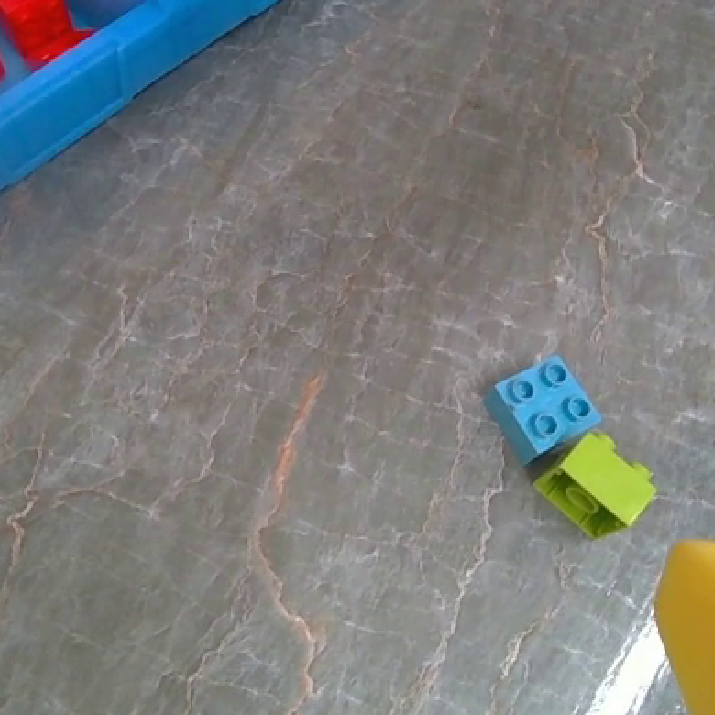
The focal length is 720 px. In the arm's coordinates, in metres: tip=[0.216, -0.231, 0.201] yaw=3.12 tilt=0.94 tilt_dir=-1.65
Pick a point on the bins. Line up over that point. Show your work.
Bins: at (63, 121)
Going straight down, the gripper lands at: (268, 647)
Error right in the image ~ -0.096 m
Error up in the image ~ 0.212 m
Image right, in the arm's axes = (cos(yaw), sin(yaw)) = (cos(3.12), sin(3.12)) = (-1.000, 0.022)
Image up, in the arm's axes = (-sin(yaw), cos(yaw)) = (-0.022, -1.000)
Move = error right * image right + error up * image up = -0.096 * (-1.000, 0.022) + 0.212 * (-0.022, -1.000) = (0.091, -0.214) m
New position = tip + move = (0.216, -0.231) + (0.091, -0.214) = (0.307, -0.445) m
Distance to move = sqrt(0.091**2 + (-0.214)**2) = 0.233 m
Lined up before moving (within 0.02 m)? 0.233 >= 0.02, so no
